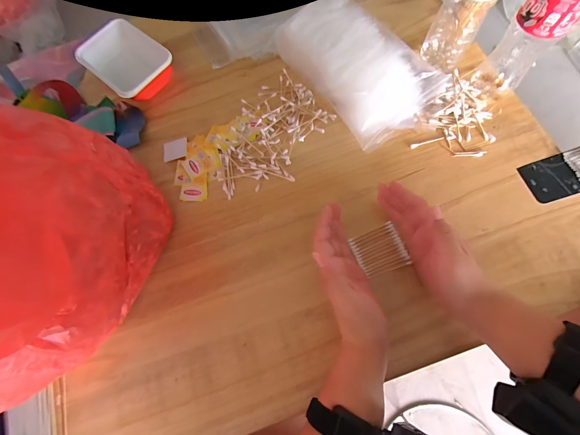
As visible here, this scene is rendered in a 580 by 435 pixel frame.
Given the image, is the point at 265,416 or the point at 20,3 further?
the point at 20,3

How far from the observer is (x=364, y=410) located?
0.255 metres

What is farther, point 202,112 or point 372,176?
point 202,112

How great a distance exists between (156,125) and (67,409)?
17.29 inches

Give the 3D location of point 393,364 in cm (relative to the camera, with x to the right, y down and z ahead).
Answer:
(12.8, 18.1, 33.4)

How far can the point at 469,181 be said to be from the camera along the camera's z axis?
1.286 ft

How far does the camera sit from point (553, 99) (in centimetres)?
102.1

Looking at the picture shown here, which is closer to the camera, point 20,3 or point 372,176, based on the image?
point 372,176

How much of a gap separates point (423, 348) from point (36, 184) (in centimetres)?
46.0

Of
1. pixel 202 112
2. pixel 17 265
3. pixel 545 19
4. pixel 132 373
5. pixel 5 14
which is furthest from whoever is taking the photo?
pixel 5 14

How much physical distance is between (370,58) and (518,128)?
24.8 cm

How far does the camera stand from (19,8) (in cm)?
106.5

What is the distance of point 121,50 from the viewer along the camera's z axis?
19.67 inches

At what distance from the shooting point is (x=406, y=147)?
1.369 feet

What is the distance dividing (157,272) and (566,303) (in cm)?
53.7

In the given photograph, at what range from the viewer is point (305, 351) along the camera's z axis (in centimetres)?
34.8

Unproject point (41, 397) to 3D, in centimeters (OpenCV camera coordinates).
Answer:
(-33.3, 24.0, 35.9)

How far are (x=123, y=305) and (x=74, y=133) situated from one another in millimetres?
229

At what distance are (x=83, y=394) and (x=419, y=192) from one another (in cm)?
55.3

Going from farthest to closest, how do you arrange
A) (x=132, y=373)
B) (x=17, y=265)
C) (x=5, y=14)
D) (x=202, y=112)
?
(x=5, y=14), (x=202, y=112), (x=132, y=373), (x=17, y=265)

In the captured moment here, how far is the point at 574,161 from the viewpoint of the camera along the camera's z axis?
0.382 metres

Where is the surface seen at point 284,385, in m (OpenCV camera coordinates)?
(-0.008, 0.210, 0.338)

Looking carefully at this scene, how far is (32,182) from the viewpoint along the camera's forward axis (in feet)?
0.833
